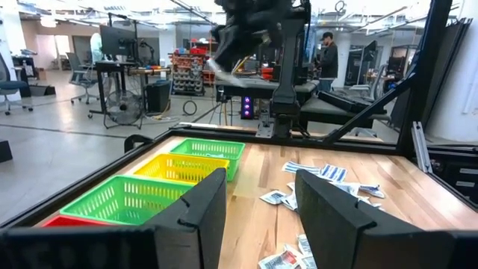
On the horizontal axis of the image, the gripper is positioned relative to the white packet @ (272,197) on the left.
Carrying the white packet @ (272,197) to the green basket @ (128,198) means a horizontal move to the left in the frame.
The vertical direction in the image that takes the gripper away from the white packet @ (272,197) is up.
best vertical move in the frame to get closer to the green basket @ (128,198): down
